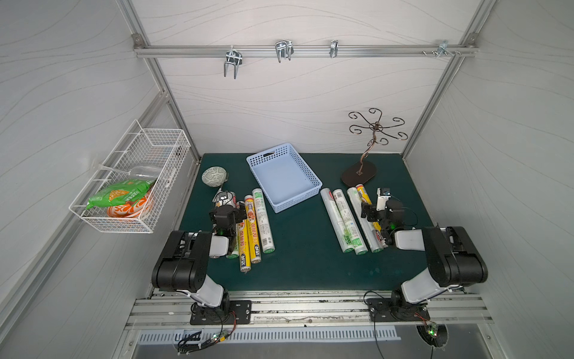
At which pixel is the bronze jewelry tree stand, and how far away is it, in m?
(360, 172), 1.134 m
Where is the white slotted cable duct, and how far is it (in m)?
(159, 337), 0.700 m
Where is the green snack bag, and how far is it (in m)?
(126, 191), 0.554 m
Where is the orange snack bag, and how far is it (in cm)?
(131, 209), 63.5 cm
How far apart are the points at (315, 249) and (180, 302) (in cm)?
52.2
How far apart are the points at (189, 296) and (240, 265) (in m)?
0.33
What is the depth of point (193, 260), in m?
0.47
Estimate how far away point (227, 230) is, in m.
0.74
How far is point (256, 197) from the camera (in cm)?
100.0
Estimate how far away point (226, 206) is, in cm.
76.8
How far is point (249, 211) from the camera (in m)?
0.96
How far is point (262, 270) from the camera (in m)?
0.84
